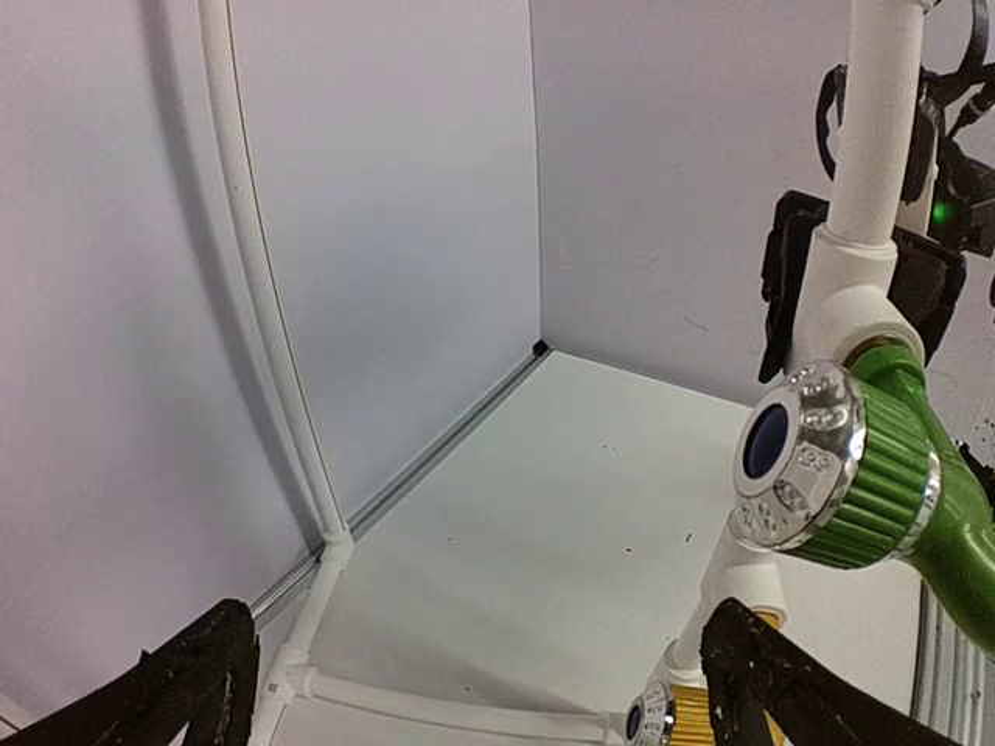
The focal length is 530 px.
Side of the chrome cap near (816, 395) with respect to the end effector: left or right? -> right
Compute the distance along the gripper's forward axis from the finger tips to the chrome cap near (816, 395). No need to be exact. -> roughly 5 cm
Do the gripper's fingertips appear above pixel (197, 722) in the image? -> yes
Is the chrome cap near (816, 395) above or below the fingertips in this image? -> above
